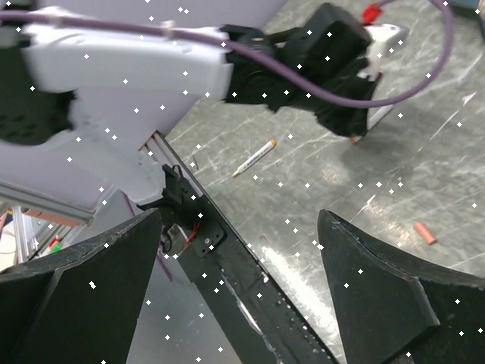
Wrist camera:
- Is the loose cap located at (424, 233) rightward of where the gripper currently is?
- yep
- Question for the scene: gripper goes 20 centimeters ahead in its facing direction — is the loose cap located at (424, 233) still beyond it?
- nope
